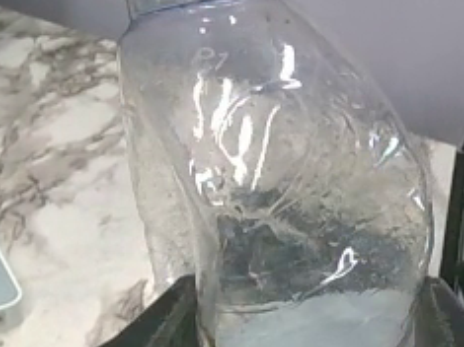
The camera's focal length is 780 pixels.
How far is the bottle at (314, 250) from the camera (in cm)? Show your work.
Actual size: about 4.2 cm
Opposite edges: (196, 275), (430, 227)
Size in pixels = sqrt((430 - 196)^2 + (275 - 227)^2) = 239 px
Distance = focal length * actual size / size in pixels = 780 * 4.2 / 239 = 13.7 cm
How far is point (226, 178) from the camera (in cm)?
12.0
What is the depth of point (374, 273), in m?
0.130
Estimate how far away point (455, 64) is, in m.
0.772
